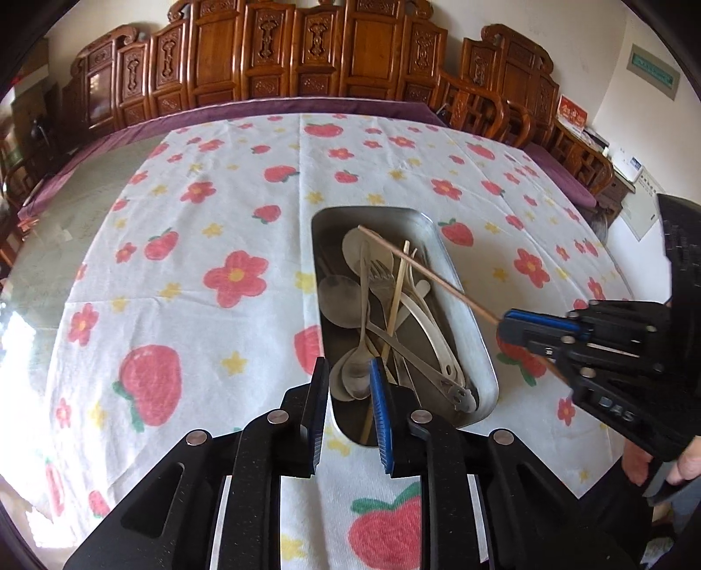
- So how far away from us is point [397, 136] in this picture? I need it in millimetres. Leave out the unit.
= 496
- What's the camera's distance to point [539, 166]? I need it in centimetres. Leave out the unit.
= 80.6
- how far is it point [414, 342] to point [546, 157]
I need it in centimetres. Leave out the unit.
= 141.3
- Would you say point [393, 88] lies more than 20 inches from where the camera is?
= Yep.
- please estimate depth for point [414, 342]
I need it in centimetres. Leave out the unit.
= 24.1
